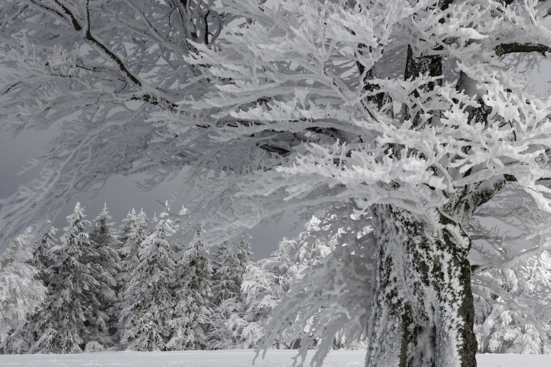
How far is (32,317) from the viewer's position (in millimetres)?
30406

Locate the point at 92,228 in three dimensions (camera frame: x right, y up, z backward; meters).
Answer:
(-9.68, -2.39, -32.01)

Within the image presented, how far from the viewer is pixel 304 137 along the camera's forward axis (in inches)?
264

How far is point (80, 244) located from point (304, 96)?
90.4 feet

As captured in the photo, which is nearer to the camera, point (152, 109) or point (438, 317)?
point (438, 317)

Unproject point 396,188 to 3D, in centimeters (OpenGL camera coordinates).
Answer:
(105, -5, -497)

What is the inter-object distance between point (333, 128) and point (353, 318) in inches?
89.0

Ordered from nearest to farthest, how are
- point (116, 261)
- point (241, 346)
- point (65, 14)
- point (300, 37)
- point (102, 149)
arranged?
point (300, 37) → point (65, 14) → point (102, 149) → point (241, 346) → point (116, 261)

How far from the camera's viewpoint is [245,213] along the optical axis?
199 inches

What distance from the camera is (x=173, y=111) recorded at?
623 cm

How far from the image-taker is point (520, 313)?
23.7ft

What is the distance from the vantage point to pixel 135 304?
2819 centimetres

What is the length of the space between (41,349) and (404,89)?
93.8ft

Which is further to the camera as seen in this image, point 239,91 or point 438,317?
point 438,317

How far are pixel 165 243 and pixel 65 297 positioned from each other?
5.55 meters

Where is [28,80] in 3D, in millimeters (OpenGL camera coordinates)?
(-2189, 923, -5435)

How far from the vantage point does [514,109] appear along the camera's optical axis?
3768mm

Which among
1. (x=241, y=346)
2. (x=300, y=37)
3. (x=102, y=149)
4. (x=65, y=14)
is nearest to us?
(x=300, y=37)

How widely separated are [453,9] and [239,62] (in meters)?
1.85

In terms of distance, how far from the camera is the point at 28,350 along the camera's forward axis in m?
30.3

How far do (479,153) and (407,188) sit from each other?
25.4 inches

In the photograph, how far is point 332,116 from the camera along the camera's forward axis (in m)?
4.68

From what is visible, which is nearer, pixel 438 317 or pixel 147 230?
pixel 438 317
